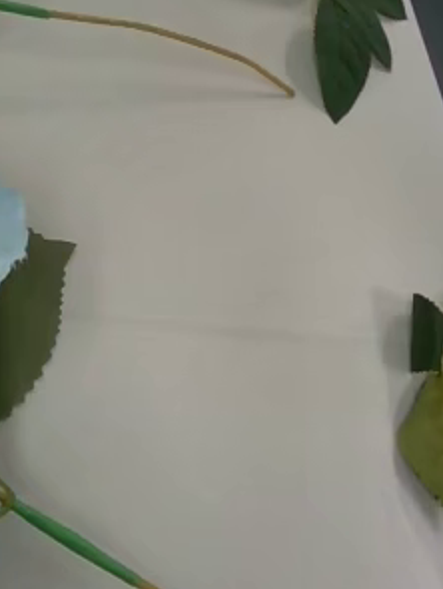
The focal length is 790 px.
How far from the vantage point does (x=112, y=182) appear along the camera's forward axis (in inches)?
13.11

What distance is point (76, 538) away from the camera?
0.259 m

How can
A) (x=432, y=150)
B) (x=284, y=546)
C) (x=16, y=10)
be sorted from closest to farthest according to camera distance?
(x=284, y=546), (x=16, y=10), (x=432, y=150)

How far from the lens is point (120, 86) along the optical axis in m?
0.358

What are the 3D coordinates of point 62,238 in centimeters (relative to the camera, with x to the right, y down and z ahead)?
(-6.4, -2.3, 31.1)

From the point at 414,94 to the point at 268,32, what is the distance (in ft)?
0.300

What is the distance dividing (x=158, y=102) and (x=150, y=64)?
0.023 meters

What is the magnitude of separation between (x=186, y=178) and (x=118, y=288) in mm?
68

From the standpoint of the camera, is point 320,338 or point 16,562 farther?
point 320,338

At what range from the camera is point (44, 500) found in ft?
0.870

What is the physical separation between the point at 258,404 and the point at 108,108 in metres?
0.147

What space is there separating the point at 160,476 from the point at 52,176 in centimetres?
12.8

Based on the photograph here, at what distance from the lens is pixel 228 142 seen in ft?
1.220

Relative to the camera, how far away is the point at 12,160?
316mm

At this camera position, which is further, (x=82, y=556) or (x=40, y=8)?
(x=40, y=8)

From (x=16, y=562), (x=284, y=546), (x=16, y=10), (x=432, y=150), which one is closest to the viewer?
(x=16, y=562)

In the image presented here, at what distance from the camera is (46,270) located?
0.299 meters

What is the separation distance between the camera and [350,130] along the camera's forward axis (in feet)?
1.351

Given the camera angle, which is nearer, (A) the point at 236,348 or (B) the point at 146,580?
(B) the point at 146,580

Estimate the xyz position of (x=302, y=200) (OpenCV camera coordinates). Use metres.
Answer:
(0.037, -0.045, 0.376)

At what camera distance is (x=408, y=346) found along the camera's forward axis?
36.4 cm

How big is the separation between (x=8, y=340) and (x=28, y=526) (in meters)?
0.064

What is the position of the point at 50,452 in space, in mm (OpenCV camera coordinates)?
(-59, 55, 273)
